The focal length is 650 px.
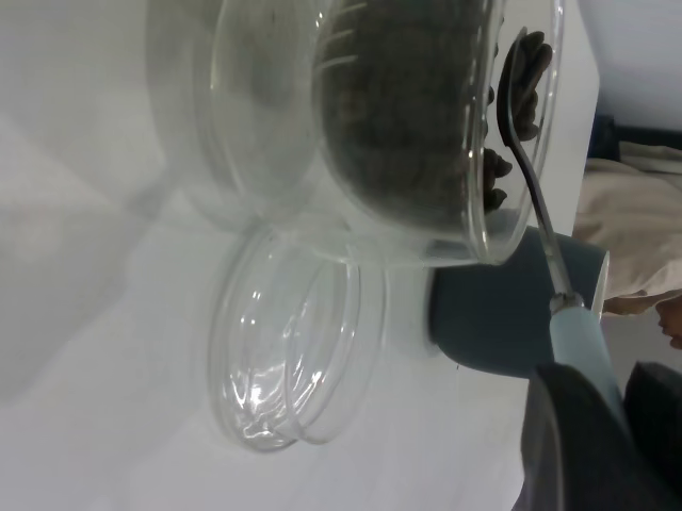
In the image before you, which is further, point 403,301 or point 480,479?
point 480,479

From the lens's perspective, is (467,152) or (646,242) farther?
(646,242)

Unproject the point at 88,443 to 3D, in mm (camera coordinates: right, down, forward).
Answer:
(-68, 47, 172)

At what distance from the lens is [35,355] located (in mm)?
151

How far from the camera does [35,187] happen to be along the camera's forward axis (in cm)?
14.3

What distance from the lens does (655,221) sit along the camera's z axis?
115.1 cm

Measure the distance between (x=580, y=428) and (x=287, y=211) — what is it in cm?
15.0

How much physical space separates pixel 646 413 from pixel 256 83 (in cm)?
13.9

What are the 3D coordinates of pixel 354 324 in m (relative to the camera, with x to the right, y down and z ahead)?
(0.003, 0.029, 0.307)

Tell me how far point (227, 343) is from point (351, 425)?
0.131 m

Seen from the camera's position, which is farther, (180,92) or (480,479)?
(480,479)

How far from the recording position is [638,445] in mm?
118

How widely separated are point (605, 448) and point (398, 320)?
0.876ft

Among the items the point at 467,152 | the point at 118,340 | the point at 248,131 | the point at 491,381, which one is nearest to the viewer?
the point at 467,152

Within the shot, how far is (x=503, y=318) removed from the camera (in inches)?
14.75

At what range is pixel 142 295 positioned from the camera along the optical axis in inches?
7.02

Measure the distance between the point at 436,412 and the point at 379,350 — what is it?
0.142 metres

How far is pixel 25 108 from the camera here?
137 millimetres

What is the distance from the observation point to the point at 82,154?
0.499 feet

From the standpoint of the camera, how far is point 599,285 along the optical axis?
0.368 m

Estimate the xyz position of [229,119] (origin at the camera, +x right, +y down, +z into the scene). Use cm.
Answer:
(-3.5, -4.3, 19.4)

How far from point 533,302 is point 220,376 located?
21.0 centimetres

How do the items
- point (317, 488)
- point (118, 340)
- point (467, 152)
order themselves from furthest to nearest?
point (317, 488) → point (118, 340) → point (467, 152)
